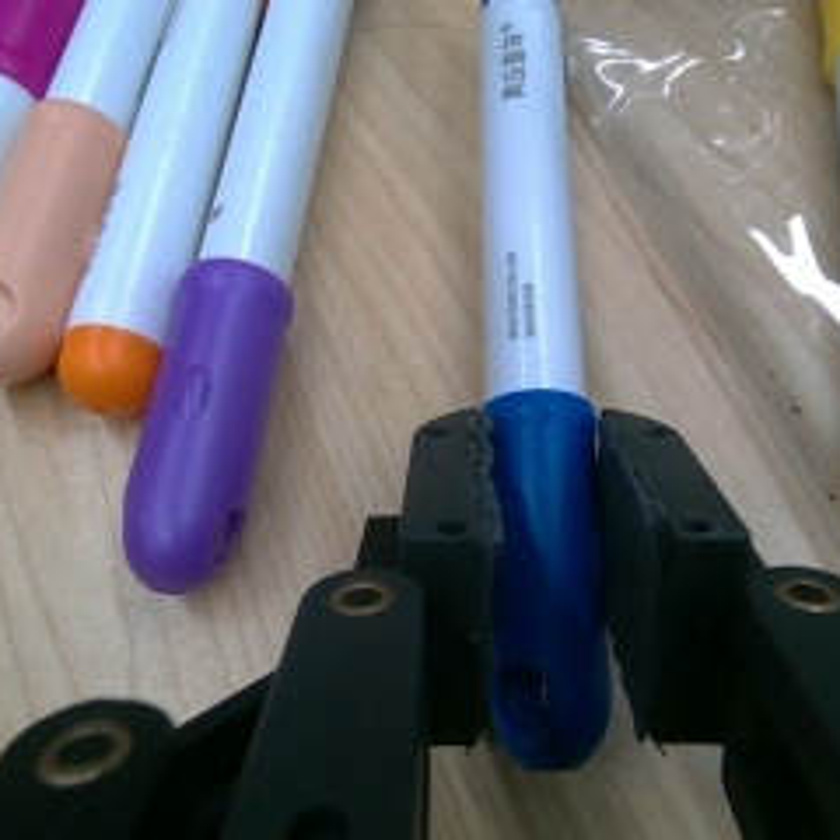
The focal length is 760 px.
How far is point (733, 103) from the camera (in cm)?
15.2
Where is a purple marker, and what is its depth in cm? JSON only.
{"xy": [194, 474], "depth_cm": 10.0}
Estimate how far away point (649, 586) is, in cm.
7.0
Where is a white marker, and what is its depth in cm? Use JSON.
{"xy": [183, 124], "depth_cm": 12.5}
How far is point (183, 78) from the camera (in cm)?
12.9
